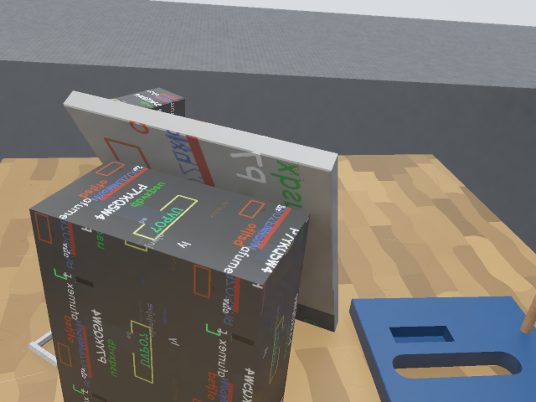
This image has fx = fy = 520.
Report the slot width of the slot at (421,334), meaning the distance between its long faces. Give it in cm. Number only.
1.3
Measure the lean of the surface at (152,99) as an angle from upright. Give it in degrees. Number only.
90
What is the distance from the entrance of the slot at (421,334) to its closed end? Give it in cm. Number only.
0.9
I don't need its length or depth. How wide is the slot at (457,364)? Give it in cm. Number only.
1.7
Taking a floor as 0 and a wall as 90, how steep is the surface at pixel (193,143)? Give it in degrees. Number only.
60
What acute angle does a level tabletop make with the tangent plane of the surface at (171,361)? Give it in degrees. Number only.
90
